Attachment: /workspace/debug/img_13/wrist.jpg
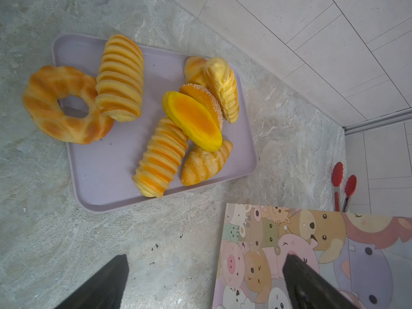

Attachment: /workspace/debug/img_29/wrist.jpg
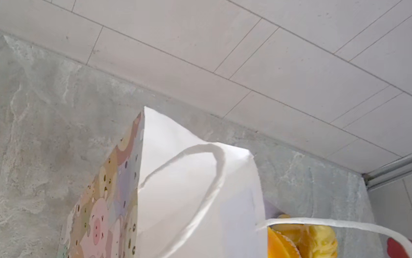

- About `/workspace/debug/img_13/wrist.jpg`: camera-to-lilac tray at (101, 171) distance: 276 millimetres
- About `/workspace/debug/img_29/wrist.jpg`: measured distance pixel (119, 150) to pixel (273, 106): 582 millimetres
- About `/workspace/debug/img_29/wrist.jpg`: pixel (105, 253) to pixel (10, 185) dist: 244 millimetres
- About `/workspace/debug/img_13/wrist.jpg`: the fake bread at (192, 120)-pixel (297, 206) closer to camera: the fake bread at (192, 120)
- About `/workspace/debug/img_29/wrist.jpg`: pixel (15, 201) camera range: 406 millimetres
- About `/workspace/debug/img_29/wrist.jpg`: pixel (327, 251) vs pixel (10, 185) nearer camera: pixel (10, 185)
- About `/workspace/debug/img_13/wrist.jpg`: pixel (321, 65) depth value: 561 millimetres
